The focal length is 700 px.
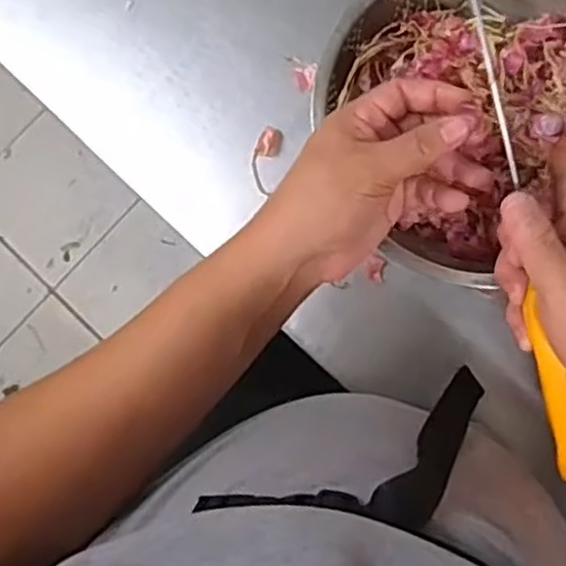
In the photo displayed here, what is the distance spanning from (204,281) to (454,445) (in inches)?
6.45

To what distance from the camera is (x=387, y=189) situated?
38.2 cm

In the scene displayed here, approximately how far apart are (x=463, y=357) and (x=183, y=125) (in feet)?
1.00

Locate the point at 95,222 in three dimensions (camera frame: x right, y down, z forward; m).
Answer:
(-0.391, -0.141, 1.610)

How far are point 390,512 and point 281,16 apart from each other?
43.0cm

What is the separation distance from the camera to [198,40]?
61.2cm

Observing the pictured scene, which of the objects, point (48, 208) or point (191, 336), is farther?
point (48, 208)

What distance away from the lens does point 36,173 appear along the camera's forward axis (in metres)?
1.63

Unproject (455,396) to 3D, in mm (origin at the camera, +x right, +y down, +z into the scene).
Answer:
(114, 73, 459)

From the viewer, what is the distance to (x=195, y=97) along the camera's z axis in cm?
60.8

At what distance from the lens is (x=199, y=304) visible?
15.51 inches

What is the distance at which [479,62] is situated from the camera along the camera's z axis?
48.0cm

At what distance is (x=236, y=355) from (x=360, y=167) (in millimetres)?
127

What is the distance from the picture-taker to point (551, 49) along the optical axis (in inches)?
19.04

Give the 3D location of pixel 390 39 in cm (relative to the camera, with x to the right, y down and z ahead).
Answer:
(7.9, -18.1, 49.4)

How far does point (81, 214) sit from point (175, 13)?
1045 millimetres

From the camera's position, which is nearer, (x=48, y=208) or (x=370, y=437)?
(x=370, y=437)

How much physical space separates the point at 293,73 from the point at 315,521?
1.282 feet

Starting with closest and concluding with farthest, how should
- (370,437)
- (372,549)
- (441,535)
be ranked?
(372,549), (441,535), (370,437)

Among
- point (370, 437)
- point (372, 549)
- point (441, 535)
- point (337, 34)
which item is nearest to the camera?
point (372, 549)

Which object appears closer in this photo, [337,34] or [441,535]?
[441,535]

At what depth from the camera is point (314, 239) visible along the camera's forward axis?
1.283 ft

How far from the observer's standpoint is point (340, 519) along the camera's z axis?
304 millimetres
